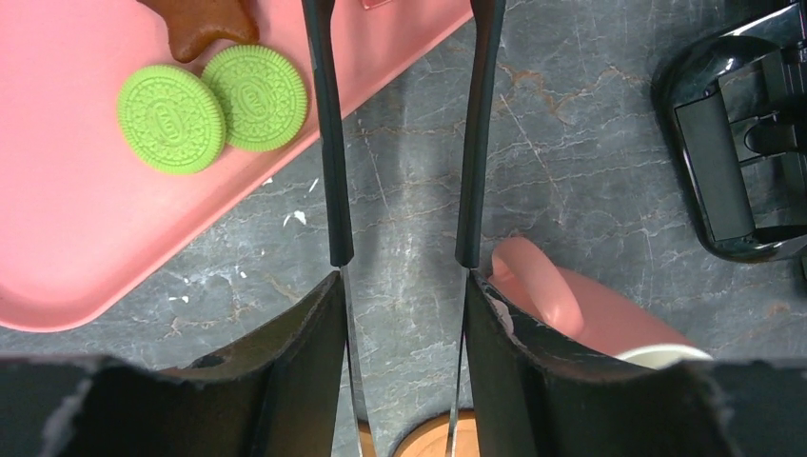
Considering only the image's vertical axis, the way the small brown pastry seen at 203,21 lies from the pink tray seen at 102,216 is up.
For it to be horizontally centred in the picture, the pink tray seen at 102,216 would have to travel to the right.
In image coordinates, the gripper lies on the following side of the small brown pastry seen at 203,21: right.
